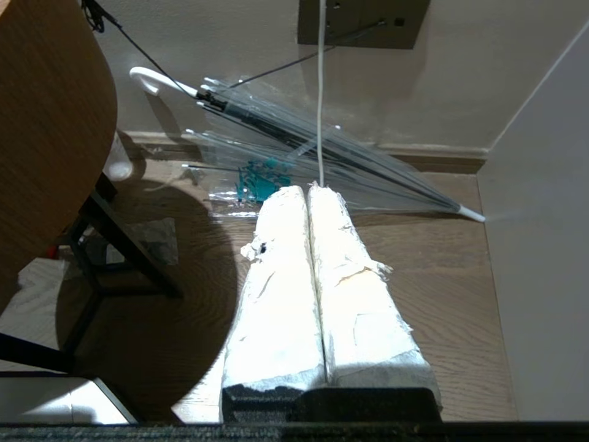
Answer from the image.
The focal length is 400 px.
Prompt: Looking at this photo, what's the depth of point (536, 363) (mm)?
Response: 641 mm

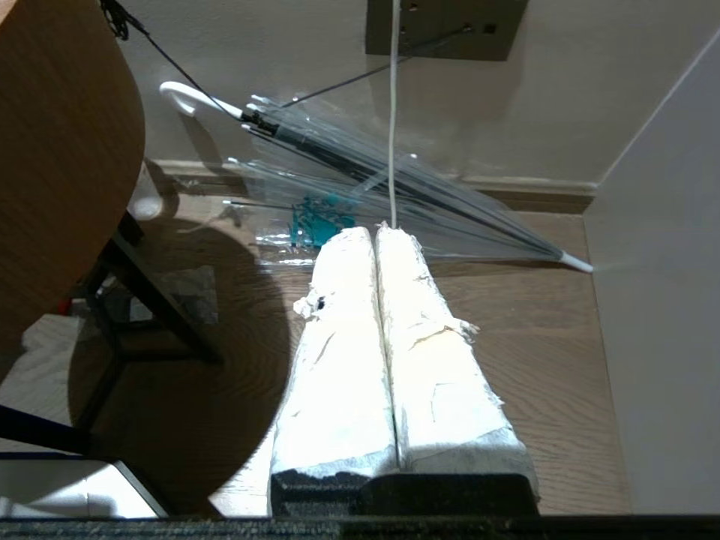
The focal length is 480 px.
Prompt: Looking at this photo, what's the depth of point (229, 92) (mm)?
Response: 667 mm

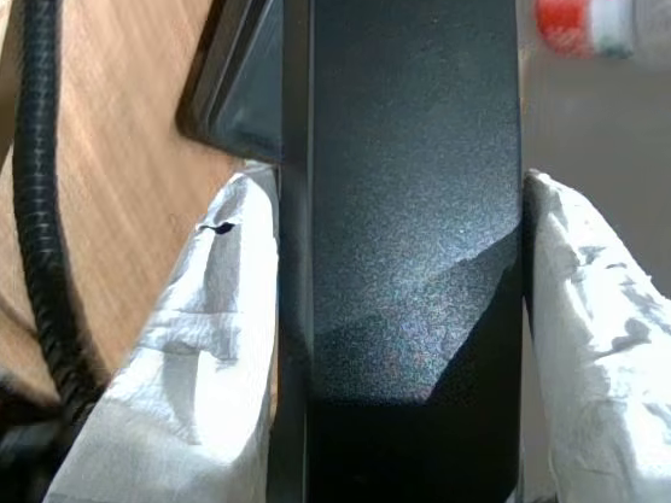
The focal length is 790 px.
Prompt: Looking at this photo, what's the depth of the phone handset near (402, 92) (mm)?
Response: 101 mm

